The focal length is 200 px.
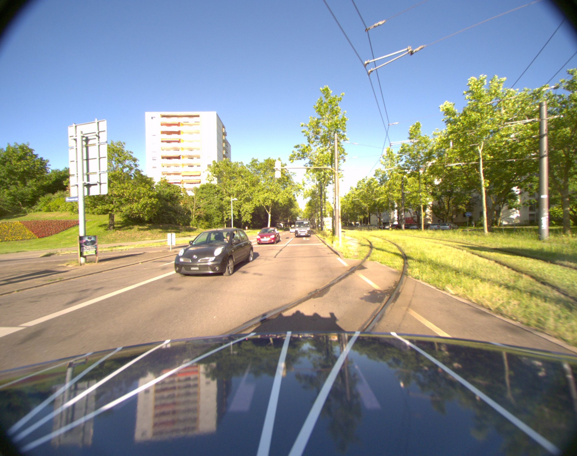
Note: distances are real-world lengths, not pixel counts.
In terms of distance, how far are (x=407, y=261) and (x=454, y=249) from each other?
12.3 feet

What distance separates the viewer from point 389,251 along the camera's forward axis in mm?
10372

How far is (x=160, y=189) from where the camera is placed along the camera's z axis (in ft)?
125

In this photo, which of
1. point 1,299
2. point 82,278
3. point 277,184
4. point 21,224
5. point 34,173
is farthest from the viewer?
point 277,184

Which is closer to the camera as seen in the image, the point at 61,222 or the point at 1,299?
the point at 1,299

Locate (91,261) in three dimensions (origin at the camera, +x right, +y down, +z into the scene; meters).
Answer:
(-10.10, 1.59, 10.35)

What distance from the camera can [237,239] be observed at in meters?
7.72

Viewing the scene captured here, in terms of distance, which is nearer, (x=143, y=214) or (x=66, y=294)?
(x=66, y=294)

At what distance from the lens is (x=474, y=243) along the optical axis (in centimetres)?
1203

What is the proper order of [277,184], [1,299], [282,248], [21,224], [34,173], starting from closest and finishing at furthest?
1. [1,299]
2. [282,248]
3. [21,224]
4. [34,173]
5. [277,184]

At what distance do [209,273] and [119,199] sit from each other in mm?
26120

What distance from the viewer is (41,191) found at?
97.0 feet

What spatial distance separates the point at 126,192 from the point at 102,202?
3.58 metres

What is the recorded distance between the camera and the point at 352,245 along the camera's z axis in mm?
13197

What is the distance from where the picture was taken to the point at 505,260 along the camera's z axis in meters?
7.11

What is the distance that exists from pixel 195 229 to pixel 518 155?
4714 cm

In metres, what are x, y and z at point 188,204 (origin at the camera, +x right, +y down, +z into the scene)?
(-19.45, -5.01, 38.97)

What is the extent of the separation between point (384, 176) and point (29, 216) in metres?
53.4

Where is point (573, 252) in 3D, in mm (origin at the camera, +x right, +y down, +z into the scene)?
(9921, 777, 7088)

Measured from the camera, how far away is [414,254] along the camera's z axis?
8896 millimetres

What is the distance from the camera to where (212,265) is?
5889 mm

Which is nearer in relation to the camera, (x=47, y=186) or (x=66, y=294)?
(x=66, y=294)

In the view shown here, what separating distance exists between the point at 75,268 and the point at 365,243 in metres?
15.2
